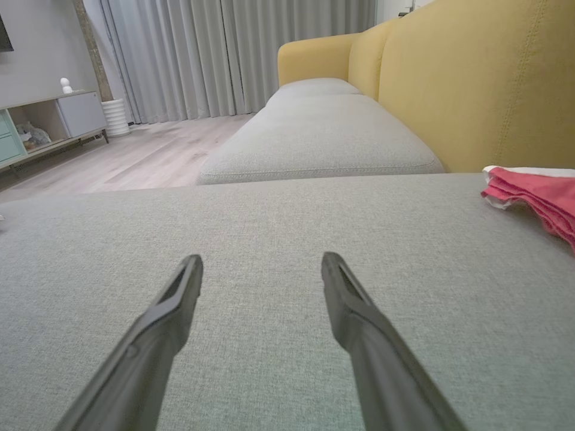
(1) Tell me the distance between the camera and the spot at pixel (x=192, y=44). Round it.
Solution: 11 ft.
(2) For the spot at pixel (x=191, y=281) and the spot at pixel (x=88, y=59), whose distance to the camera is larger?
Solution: The spot at pixel (x=88, y=59).
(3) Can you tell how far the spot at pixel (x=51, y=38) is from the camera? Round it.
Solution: 9 ft.
